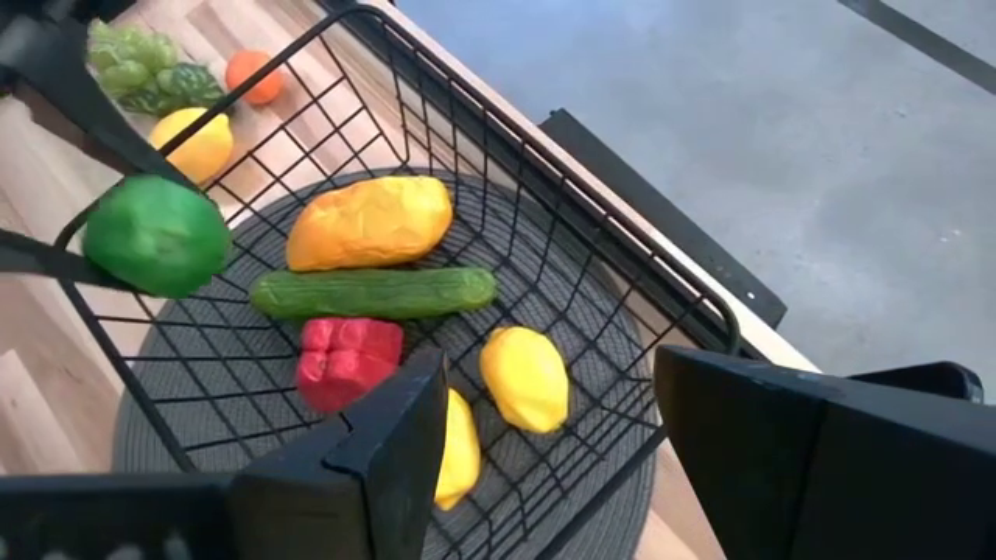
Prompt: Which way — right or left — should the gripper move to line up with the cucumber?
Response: Left.

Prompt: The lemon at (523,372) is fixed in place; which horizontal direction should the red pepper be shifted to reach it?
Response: Right.

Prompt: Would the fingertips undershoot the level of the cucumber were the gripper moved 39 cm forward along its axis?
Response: No.

